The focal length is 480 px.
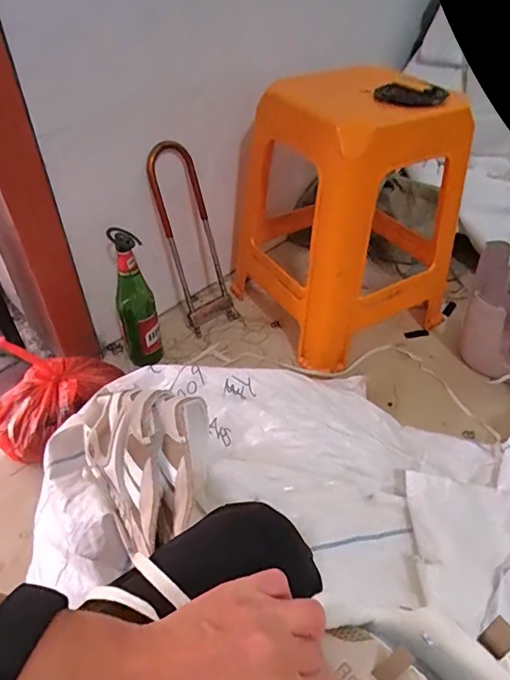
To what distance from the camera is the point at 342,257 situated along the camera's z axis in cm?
84.3

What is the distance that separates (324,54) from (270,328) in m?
0.722

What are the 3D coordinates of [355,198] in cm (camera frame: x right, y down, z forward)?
(16.5, -23.4, 78.5)

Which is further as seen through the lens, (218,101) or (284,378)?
(218,101)

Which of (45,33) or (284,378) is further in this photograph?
(284,378)

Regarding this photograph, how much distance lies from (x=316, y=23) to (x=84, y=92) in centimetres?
72.2

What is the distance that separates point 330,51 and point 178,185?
596 millimetres

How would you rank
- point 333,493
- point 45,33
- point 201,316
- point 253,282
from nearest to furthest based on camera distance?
point 45,33 < point 333,493 < point 201,316 < point 253,282

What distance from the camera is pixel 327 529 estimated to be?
0.641m

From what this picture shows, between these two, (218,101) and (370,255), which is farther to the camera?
(370,255)

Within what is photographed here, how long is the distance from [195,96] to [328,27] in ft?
1.438

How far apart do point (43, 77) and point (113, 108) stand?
0.781ft

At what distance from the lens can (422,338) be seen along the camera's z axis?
104.5cm

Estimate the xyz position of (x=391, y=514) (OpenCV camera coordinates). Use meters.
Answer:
(0.194, 0.249, 0.678)

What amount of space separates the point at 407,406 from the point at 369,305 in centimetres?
20.5

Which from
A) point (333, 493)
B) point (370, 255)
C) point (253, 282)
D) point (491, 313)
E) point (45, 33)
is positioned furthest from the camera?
point (370, 255)

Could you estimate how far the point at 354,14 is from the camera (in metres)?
1.155

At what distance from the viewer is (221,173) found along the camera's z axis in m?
1.263

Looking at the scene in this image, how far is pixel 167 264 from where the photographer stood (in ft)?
3.732

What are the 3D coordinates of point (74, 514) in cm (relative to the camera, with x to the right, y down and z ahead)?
(-22.6, 21.9, 59.6)

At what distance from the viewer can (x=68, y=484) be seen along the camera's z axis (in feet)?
2.040

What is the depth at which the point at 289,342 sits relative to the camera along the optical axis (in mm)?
1023

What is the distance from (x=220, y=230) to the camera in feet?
4.718
